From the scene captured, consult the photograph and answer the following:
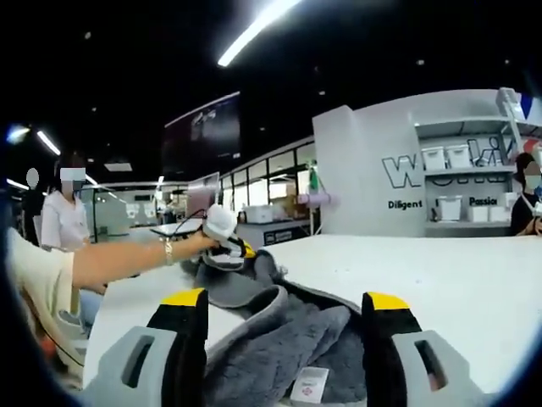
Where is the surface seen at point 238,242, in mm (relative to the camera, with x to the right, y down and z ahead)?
(-117, 84, 476)

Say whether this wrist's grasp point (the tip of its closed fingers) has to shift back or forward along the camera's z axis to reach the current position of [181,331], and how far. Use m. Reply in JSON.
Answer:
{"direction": "back", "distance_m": 0.064}

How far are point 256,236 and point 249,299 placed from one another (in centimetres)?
213.6

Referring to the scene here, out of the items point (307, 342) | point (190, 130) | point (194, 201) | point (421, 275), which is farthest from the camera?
point (194, 201)

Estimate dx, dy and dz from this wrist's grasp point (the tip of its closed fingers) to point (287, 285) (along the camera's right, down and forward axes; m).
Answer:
(0.001, 0.092, 0.215)

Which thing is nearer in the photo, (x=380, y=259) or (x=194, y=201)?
(x=380, y=259)

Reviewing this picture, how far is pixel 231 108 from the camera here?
723 millimetres

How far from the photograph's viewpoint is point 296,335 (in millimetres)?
150

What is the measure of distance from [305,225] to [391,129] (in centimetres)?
204.3

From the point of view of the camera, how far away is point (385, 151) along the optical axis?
221.6 centimetres

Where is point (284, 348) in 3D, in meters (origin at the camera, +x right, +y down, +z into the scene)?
(0.002, 0.128, 0.132)

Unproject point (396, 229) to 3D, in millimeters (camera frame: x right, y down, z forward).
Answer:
(1638, 244, 2174)

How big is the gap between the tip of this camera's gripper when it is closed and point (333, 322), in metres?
0.10

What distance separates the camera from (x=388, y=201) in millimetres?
2259

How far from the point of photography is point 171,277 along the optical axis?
0.43m

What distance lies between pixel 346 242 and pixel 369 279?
472mm

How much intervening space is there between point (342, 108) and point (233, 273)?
306.7cm

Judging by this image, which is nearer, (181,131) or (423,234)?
(181,131)

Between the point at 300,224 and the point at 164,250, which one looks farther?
the point at 300,224

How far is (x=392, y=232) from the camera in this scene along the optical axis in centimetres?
221.6

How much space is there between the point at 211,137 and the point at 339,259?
0.76 meters

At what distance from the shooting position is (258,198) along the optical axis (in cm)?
511.3

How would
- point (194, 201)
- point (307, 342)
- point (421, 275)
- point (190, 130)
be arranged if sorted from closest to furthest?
1. point (307, 342)
2. point (421, 275)
3. point (190, 130)
4. point (194, 201)

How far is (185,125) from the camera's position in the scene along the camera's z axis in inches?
32.06

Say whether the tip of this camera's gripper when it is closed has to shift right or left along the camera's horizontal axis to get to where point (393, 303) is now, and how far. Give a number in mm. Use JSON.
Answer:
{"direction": "right", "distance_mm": 56}

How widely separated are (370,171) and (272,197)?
284.8 cm

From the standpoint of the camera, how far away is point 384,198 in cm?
230.2
